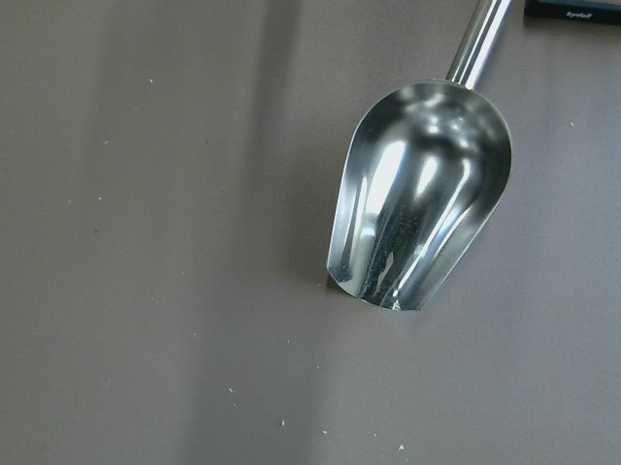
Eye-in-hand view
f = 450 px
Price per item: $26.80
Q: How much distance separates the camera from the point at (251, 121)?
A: 13 in
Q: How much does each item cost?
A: Each item costs $26.80.
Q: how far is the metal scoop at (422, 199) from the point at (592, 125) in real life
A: 5 in
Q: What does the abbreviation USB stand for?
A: Universal Serial Bus
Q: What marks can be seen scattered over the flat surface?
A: The surface is dotted with small, pale specks.
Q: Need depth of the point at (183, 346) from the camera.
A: 13 in
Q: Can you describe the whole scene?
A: A shiny metal scoop lies on a grey-brown surface with its handle pointing toward the top of the view. Part of a dark object with small light lettering shows in the top right corner. The rest of the surface is mostly bare, with a few pale specks and soft shadows.
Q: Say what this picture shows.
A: A shiny metal scoop is lying on a plain, dull grey-brown surface.
